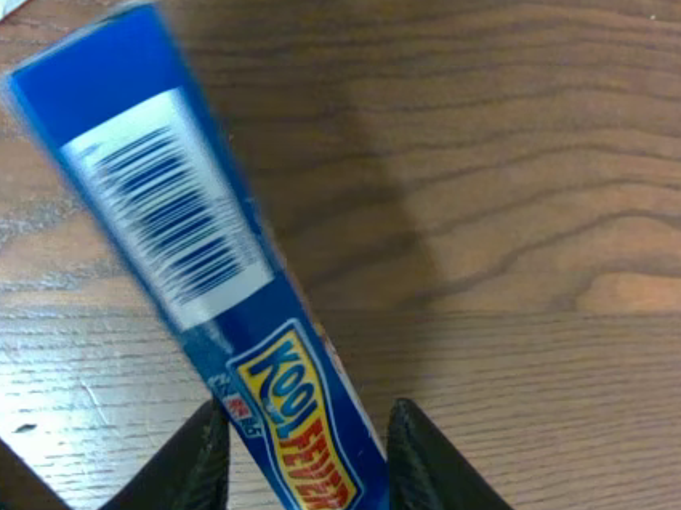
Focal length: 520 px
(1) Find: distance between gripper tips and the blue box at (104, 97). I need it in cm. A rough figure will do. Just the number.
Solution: 7
